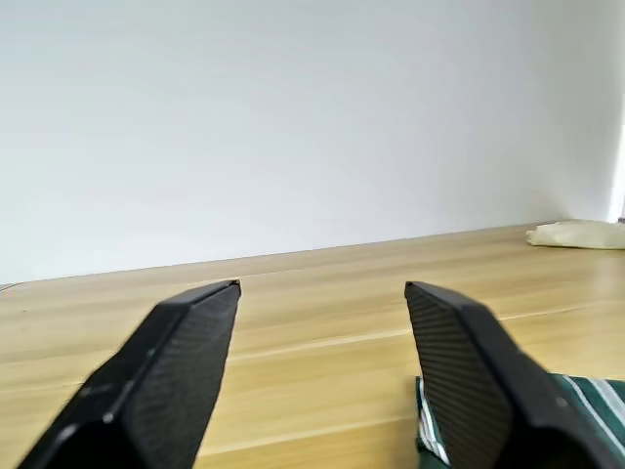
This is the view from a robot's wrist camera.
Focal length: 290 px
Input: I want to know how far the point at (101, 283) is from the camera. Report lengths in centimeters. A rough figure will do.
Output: I'd estimate 55 centimeters.
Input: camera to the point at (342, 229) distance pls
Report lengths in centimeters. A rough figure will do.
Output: Its depth is about 64 centimeters.
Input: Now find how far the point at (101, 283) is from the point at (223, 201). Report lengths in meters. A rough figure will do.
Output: Looks like 0.27 meters.
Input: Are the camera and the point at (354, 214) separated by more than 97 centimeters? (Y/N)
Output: N
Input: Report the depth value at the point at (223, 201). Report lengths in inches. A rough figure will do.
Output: I'd estimate 23 inches.
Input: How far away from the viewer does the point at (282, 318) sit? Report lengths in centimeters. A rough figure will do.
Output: I'd say 39 centimeters.
